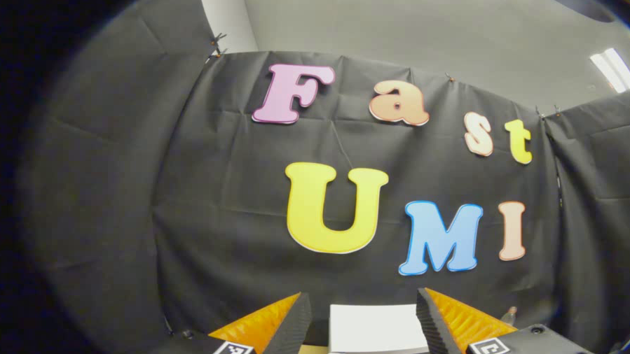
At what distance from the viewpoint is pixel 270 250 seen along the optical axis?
0.681 meters

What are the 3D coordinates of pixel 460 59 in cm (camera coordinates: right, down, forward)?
(144.3, -150.9, 171.7)

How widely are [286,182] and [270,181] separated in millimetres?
53

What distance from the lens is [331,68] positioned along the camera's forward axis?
2.922 ft

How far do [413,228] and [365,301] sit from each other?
1.116 feet

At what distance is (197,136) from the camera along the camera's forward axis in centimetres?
78.8

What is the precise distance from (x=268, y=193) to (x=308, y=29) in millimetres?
2211

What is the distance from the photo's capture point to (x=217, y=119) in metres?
0.821

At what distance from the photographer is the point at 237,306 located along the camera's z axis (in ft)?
2.083

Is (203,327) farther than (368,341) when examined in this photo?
Yes

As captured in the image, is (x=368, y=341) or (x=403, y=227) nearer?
(x=368, y=341)

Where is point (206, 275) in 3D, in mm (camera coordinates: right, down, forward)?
(-404, 375, 654)

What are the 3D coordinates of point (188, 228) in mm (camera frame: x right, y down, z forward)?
(-458, 190, 687)

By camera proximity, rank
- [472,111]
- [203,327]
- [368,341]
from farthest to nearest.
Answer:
[472,111]
[203,327]
[368,341]

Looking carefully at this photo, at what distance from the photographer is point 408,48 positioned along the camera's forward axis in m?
1.859

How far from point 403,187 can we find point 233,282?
0.713m

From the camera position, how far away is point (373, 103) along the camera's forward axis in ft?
2.759

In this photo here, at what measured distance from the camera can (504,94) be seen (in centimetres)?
182.9

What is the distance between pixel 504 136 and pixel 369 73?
759 millimetres

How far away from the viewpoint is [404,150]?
0.785 metres

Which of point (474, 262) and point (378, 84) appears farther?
point (378, 84)

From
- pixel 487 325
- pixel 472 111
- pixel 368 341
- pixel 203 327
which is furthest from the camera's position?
pixel 472 111

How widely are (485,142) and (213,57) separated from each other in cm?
142.8
